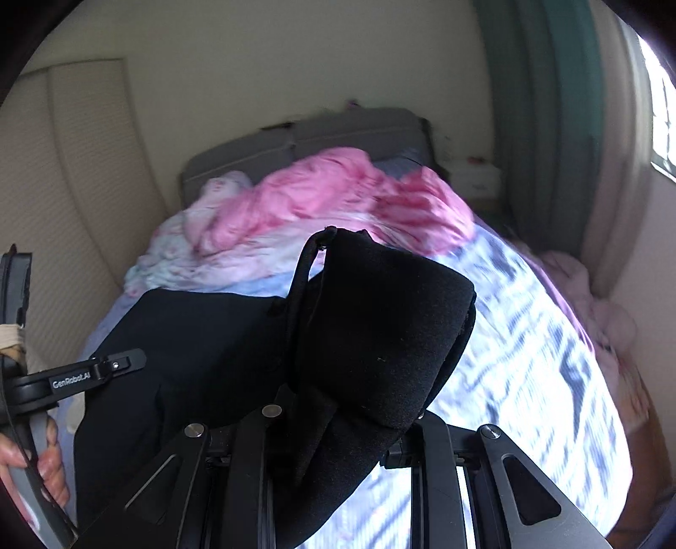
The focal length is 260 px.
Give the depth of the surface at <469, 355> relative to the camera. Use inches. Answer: Maybe 18.3 inches.
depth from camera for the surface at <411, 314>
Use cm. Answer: 7.3 centimeters, roughly.
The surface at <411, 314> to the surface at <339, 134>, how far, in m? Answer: Best guess: 1.781 meters.
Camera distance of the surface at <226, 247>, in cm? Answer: Around 82.9 centimeters.
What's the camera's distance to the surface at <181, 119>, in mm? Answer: It's 1488 millimeters away.
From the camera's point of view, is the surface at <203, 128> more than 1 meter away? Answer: Yes.
